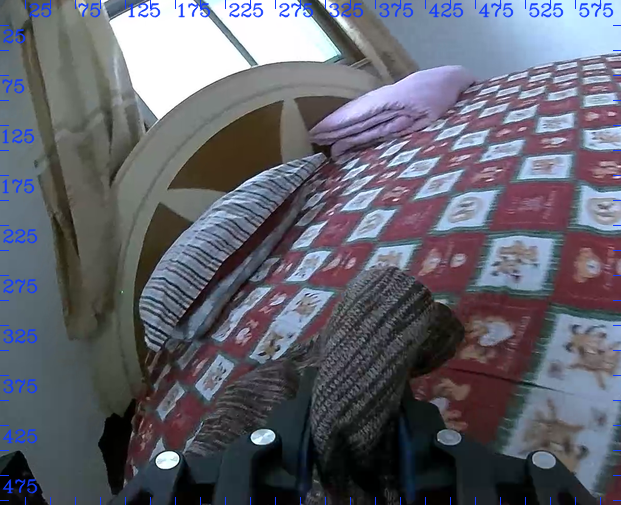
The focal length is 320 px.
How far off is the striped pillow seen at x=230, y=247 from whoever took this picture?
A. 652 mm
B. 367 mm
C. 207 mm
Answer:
A
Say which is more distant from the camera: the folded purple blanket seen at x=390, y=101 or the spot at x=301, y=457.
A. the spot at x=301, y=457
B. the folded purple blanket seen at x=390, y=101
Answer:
B
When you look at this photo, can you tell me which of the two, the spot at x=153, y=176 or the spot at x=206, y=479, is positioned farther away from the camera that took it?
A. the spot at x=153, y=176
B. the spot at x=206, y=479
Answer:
A
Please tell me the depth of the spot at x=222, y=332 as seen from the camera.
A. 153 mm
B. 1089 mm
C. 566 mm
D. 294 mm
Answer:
C
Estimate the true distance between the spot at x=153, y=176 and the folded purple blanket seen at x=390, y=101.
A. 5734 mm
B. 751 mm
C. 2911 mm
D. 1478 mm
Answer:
B
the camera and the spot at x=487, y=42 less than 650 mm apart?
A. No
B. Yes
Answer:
A
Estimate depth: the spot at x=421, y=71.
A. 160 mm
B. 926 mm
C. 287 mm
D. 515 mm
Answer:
B
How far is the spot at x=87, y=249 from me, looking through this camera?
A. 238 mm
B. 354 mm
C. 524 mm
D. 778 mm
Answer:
D
